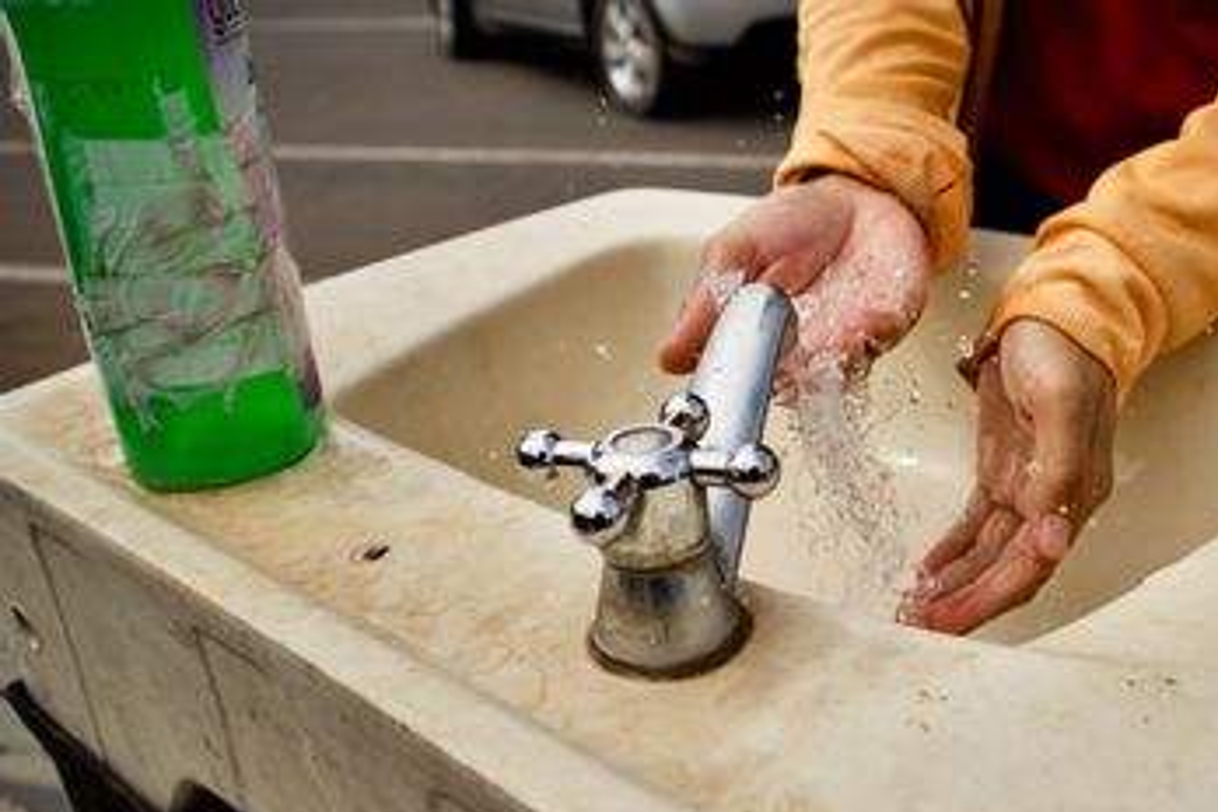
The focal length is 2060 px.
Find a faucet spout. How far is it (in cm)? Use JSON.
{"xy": [680, 498], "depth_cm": 74.6}
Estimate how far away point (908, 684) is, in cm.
76.4
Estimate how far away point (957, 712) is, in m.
0.750
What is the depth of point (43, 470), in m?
0.892
